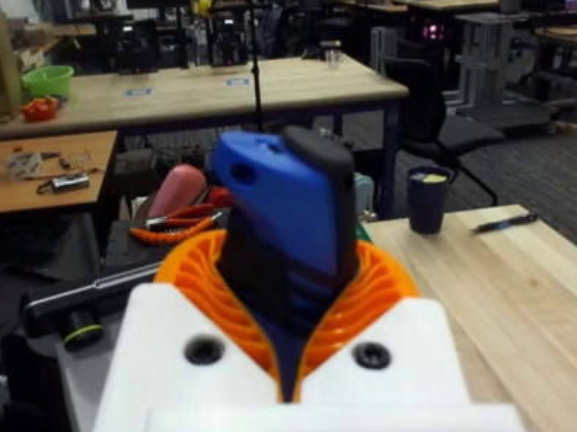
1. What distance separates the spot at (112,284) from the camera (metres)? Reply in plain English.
The image puts the spot at (112,284) at a depth of 0.25 m.
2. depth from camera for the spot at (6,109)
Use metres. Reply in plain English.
The distance from the camera to the spot at (6,109) is 1.93 m.
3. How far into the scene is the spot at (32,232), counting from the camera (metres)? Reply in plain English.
The spot at (32,232) appears at a camera distance of 1.33 m.
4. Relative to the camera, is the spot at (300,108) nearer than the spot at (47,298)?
No
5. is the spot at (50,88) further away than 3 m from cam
No
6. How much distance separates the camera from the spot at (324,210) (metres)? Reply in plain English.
The depth of the spot at (324,210) is 0.11 m.
